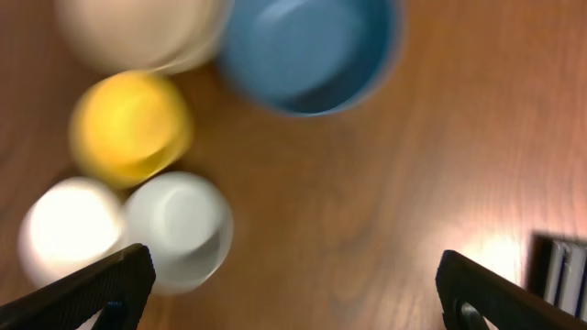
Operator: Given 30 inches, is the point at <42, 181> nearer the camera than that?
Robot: Yes
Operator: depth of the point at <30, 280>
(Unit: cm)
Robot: Approx. 39.2 centimeters
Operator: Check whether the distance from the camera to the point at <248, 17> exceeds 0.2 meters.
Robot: Yes
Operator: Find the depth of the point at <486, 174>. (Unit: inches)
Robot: Approx. 12.4 inches
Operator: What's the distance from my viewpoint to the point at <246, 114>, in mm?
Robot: Approx. 350 millimeters
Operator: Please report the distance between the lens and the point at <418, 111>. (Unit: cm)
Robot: Approx. 32.3 centimeters
